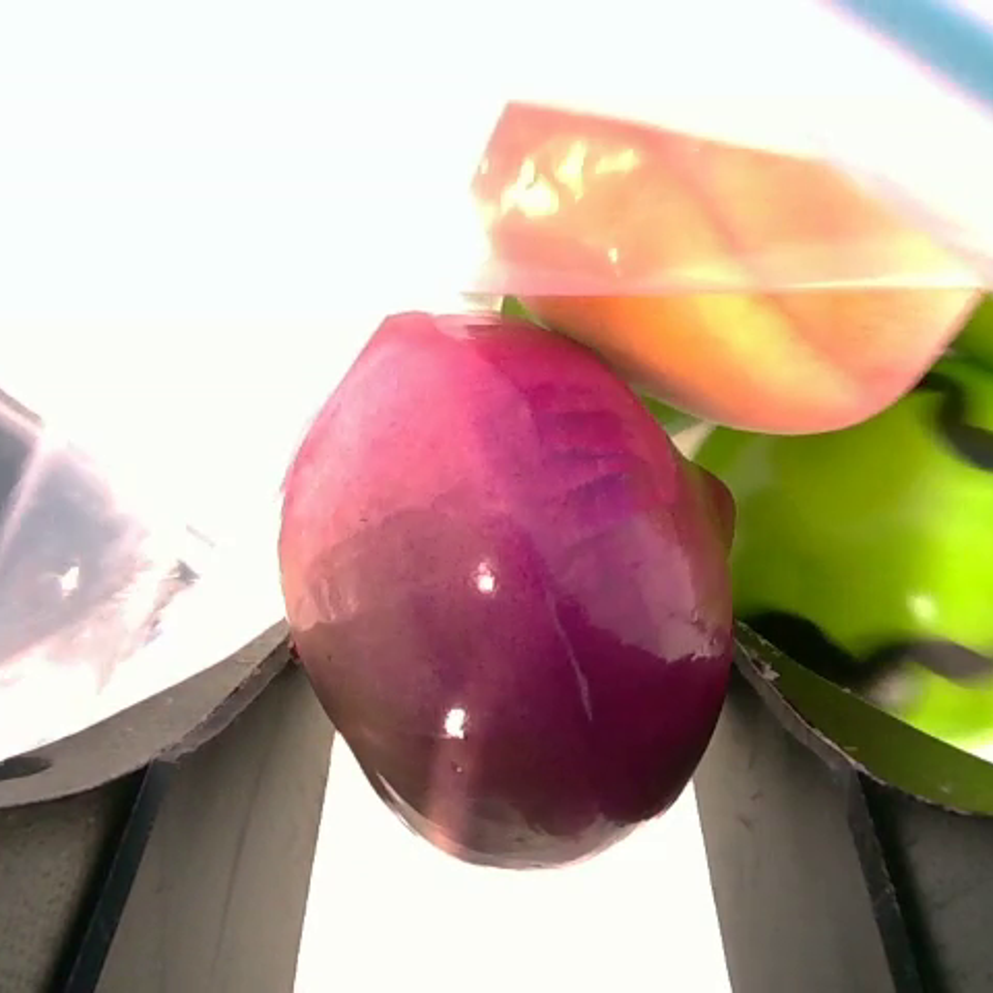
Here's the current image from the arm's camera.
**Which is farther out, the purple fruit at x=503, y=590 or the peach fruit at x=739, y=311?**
The peach fruit is the farther one.

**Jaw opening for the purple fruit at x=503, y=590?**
My estimate is 5.8 centimeters.

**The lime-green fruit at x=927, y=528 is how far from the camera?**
Maybe 13.1 centimeters.

